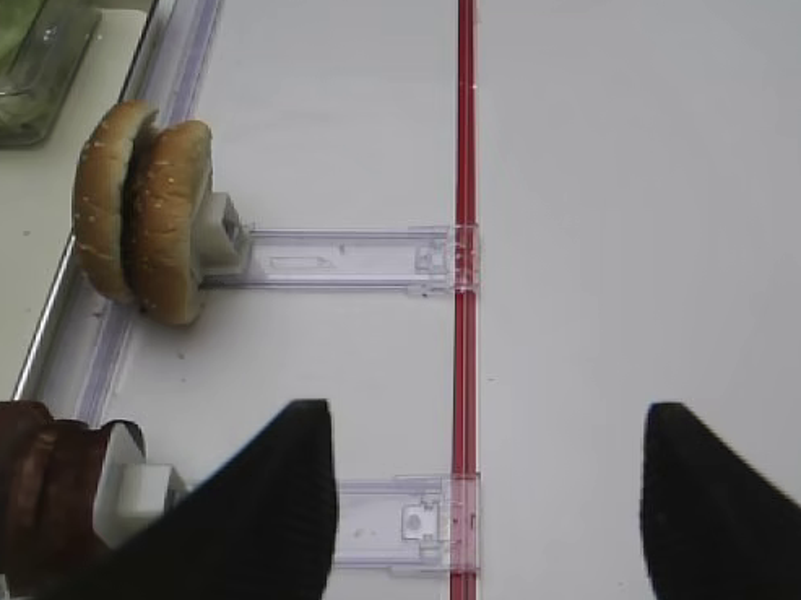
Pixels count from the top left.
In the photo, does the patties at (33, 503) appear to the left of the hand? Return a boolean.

True

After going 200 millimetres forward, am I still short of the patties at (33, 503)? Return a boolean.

False

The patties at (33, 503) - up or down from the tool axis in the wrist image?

Down.

